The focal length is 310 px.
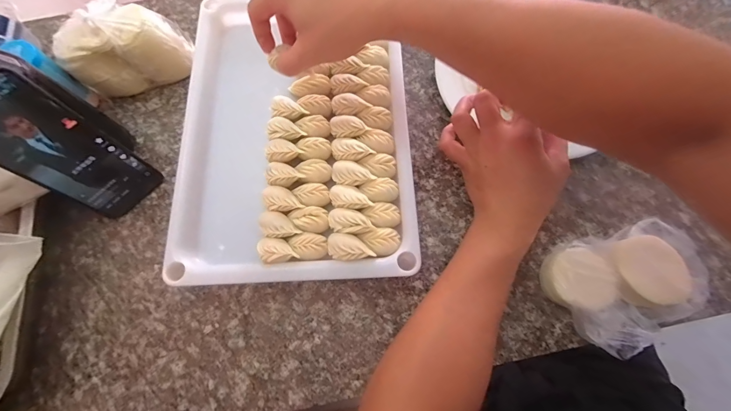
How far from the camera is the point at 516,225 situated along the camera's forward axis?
30.2 centimetres

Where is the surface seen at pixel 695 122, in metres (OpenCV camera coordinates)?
(0.206, -0.052, 0.193)

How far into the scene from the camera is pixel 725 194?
191 mm

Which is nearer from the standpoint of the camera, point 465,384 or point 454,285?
point 465,384

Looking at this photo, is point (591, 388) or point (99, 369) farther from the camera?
point (591, 388)

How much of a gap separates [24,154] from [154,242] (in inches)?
5.50

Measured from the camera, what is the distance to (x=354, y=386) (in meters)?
0.32

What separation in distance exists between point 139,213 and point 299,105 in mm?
239

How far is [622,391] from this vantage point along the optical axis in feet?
1.44

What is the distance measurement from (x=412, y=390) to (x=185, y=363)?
0.802 ft

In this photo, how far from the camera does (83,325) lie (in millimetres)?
345

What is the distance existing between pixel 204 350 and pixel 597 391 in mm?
532

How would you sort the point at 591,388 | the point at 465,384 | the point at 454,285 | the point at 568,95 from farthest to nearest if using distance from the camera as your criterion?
the point at 591,388 → the point at 454,285 → the point at 465,384 → the point at 568,95

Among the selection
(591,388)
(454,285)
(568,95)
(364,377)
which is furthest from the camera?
(591,388)

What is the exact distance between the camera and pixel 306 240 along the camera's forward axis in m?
0.32

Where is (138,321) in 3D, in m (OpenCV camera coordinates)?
(-0.254, 0.130, 0.345)

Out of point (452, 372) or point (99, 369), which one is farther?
point (99, 369)

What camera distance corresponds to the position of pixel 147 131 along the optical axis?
41.3cm

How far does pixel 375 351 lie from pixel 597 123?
0.29 m

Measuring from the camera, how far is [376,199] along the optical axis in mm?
334

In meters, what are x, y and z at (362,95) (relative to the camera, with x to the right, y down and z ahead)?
(-0.003, -0.131, 0.369)

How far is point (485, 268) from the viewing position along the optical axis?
0.962 ft

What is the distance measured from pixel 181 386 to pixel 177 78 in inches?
15.39
